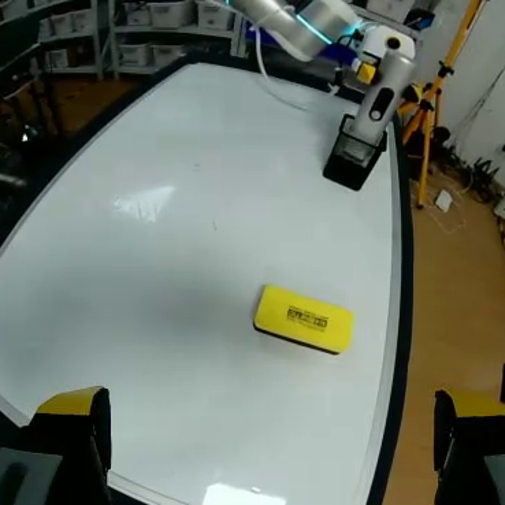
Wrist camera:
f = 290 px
1. Width across the yellow eraser seen at (297,318), please. In cm, please.
approximately 5.2 cm
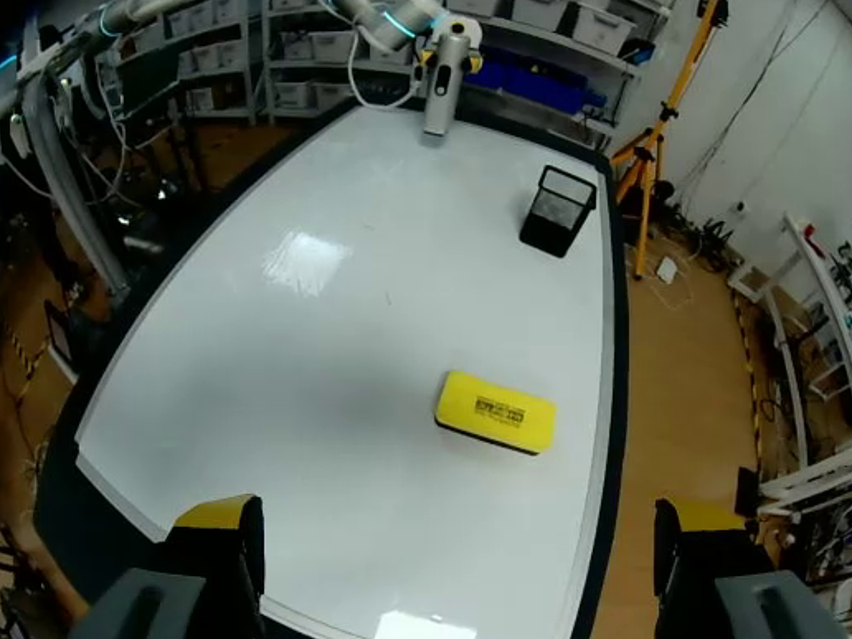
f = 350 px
2. Width across the yellow rectangular magnetic eraser, please. In cm, please.
approximately 5.2 cm
